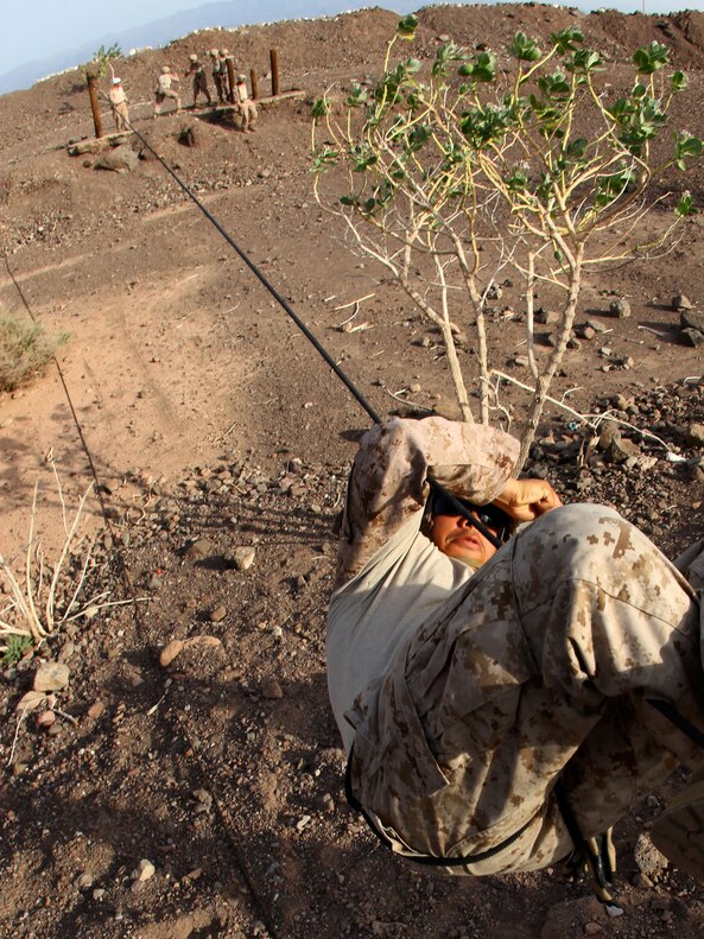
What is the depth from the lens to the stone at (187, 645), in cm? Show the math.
Opposite edges: (158, 662), (219, 638)
True span across the line of sight: about 32.0 cm
Span in pixels = sqrt((219 - 158)^2 + (662 - 638)^2) = 66 px
Focal length: about 880 px
Depth = focal length * true span / span in pixels = 880 * 32.0 / 66 = 426.7 cm
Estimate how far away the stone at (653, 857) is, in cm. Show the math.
Opposite edges: (636, 841), (661, 874)
True span across the line of sight: about 14.0 cm
Span in pixels = sqrt((661 - 636)^2 + (874 - 841)^2) = 41 px
Depth = focal length * true span / span in pixels = 880 * 14.0 / 41 = 300.5 cm
